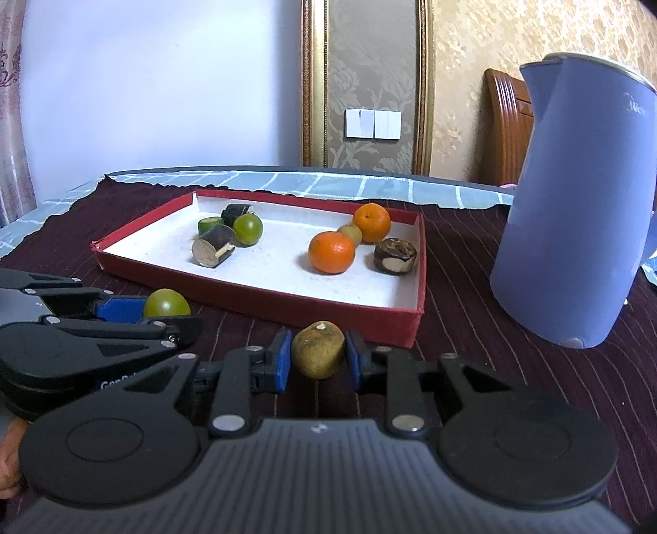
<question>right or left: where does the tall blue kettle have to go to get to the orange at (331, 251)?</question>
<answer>Left.</answer>
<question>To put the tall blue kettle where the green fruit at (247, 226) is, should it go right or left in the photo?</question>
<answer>Left.</answer>
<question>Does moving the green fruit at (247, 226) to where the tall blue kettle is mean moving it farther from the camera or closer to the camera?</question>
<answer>Closer.</answer>
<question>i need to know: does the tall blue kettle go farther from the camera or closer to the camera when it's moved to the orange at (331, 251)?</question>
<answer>Farther.</answer>
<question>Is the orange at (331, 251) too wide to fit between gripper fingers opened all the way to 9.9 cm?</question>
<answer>No.</answer>
